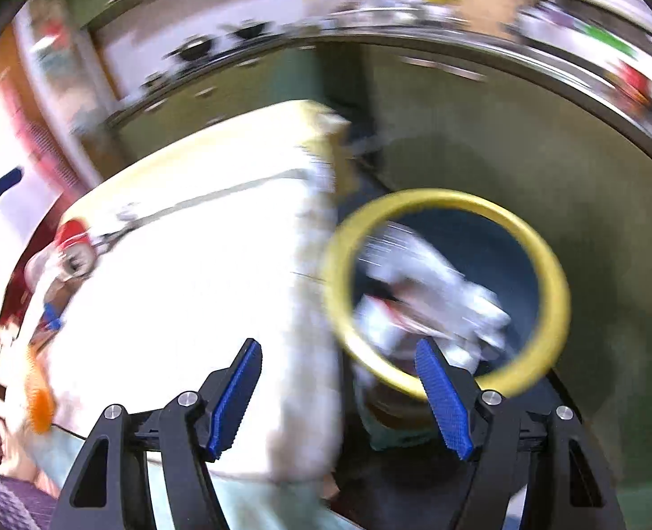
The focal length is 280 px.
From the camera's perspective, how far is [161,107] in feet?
4.315

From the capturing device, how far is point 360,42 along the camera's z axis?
0.798 metres

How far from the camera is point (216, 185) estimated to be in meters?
0.320

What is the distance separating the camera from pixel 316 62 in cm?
125.7

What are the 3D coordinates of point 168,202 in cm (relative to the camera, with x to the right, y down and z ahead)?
(-21.7, -8.7, 32.9)

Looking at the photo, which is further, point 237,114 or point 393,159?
point 237,114

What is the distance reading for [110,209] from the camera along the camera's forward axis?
38.7cm

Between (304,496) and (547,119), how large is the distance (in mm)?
670

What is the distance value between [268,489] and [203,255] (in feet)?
0.667

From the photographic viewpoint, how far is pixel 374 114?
1036 mm

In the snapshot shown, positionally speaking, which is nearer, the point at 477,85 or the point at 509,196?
the point at 477,85

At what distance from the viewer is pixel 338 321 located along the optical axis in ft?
0.709

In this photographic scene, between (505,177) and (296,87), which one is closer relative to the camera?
(505,177)

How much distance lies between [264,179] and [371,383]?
0.785 feet

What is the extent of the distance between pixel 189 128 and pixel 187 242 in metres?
1.703

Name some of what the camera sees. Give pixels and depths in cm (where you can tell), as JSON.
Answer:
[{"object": "red-topped can", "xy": [72, 249]}, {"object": "bottle", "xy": [410, 260], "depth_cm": 25.7}, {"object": "bin", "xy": [555, 289], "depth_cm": 19.2}]

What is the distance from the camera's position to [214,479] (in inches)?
4.78

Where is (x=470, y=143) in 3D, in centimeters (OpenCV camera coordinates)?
(38.7, -33.2, 62.0)
